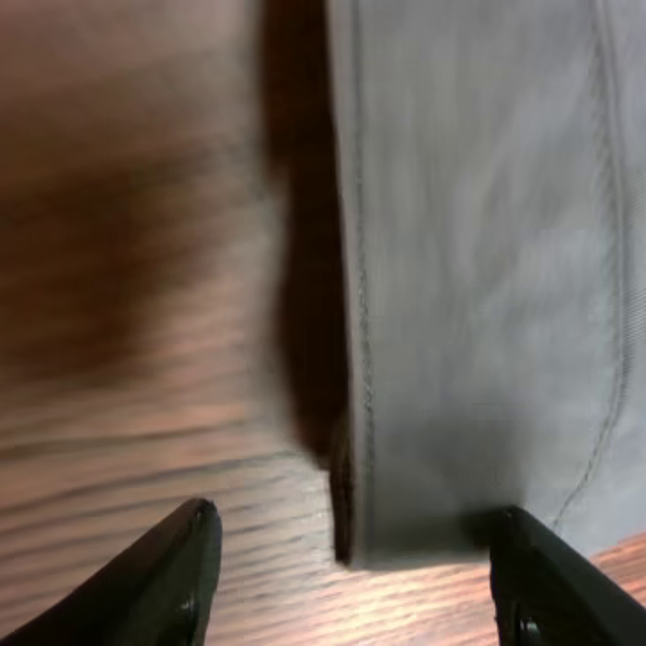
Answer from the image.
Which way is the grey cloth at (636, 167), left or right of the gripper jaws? right
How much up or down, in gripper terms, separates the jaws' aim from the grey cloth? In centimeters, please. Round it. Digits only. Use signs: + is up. +5
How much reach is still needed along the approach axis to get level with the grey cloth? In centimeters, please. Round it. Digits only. 5
